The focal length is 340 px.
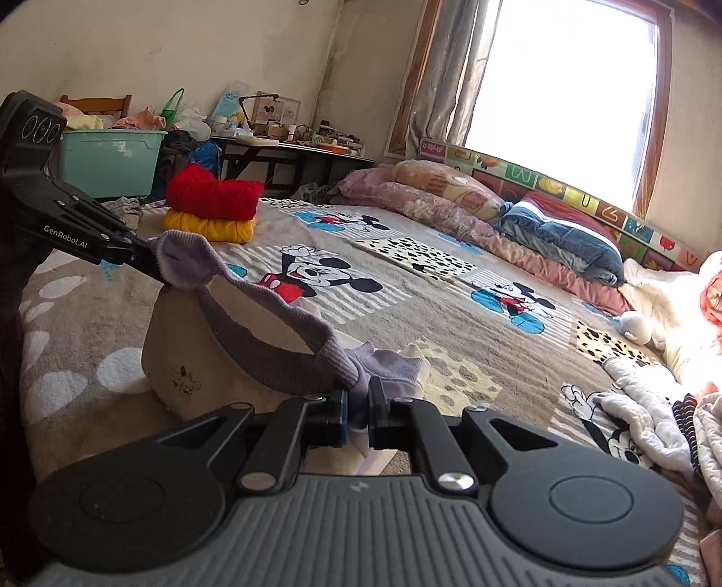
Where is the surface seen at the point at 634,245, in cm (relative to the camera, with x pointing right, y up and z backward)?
(135.7, 28.8, -121.2)

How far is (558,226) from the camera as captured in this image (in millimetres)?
1134

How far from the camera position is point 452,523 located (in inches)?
1.77

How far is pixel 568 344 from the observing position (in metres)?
0.60

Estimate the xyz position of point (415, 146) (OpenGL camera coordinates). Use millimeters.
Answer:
(345, 922, -1792)

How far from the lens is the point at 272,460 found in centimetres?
6.3

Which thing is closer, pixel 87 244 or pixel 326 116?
pixel 87 244

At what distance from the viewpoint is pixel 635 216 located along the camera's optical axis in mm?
1179

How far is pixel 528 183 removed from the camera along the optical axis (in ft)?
4.88

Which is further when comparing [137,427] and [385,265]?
[385,265]

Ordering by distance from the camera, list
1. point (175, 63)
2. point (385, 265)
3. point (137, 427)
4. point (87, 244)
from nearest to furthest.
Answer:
point (87, 244) < point (137, 427) < point (385, 265) < point (175, 63)

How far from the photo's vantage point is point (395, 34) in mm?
1728

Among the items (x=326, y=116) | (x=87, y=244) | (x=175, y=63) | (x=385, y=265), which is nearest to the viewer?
(x=87, y=244)

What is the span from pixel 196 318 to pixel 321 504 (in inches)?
6.10

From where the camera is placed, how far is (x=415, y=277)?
2.360ft

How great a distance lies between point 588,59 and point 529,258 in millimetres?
1311

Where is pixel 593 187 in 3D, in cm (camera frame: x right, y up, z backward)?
(121.2, 60.2, -133.2)

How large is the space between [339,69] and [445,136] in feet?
3.53

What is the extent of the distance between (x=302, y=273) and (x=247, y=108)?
177.7 cm

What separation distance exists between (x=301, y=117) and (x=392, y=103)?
0.71 meters

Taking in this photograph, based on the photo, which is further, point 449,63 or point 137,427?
point 449,63

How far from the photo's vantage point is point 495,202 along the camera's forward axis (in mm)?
1343

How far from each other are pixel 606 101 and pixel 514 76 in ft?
1.78
